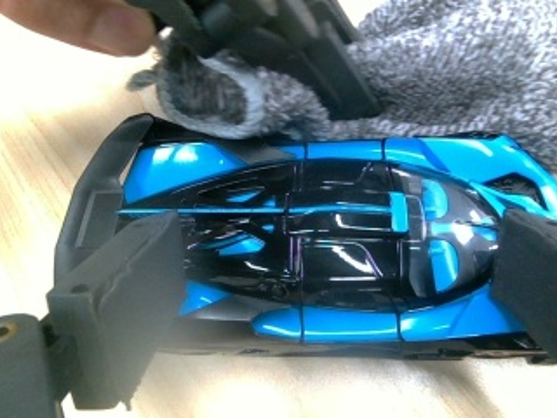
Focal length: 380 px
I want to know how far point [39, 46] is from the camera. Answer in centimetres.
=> 19.5 cm
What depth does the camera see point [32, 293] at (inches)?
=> 5.3 in
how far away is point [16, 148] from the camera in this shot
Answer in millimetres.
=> 166 mm
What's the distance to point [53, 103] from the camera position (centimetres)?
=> 17.6 cm
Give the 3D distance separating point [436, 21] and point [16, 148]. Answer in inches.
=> 6.8 in
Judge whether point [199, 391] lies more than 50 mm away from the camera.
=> yes
